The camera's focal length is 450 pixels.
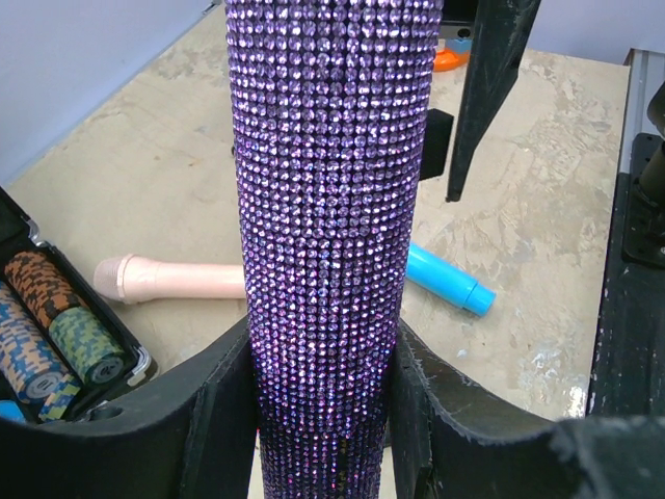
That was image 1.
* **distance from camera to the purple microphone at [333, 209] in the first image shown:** 0.08 m
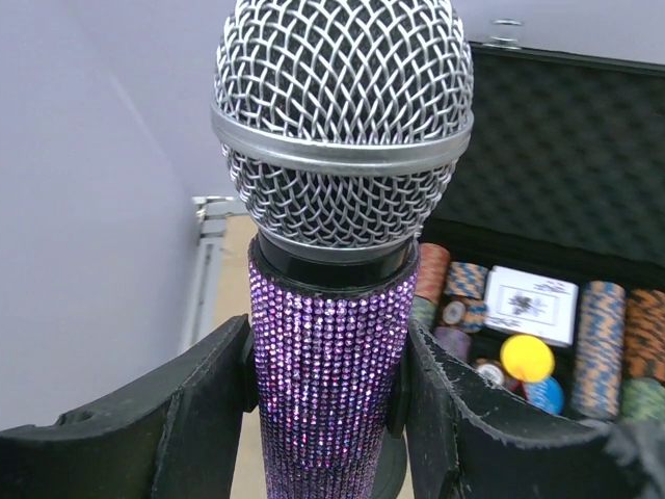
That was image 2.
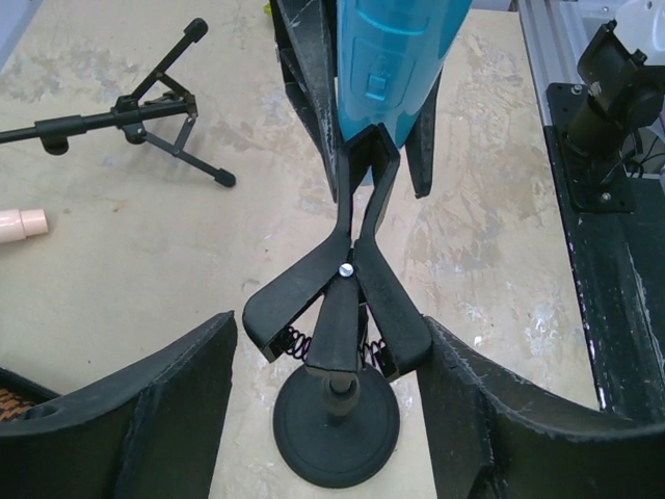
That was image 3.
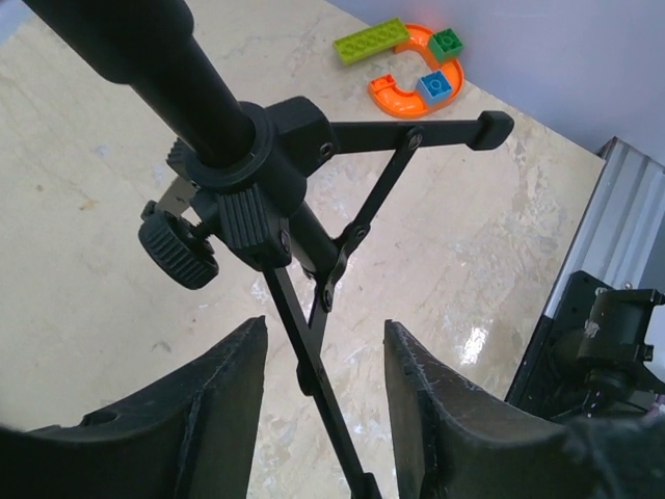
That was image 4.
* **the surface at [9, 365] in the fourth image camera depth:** 0.43 m
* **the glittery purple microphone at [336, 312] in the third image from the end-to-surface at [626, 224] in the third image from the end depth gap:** 0.35 m
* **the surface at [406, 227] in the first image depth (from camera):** 0.09 m
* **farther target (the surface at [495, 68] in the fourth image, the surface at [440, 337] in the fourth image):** the surface at [495, 68] in the fourth image
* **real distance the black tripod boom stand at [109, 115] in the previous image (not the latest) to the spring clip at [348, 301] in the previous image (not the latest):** 0.43 m
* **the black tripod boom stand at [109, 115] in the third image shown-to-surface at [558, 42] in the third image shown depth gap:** 0.18 m
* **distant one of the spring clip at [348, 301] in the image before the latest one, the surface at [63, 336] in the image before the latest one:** the surface at [63, 336] in the image before the latest one
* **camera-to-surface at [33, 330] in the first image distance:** 0.41 m
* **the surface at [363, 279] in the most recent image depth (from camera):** 0.49 m
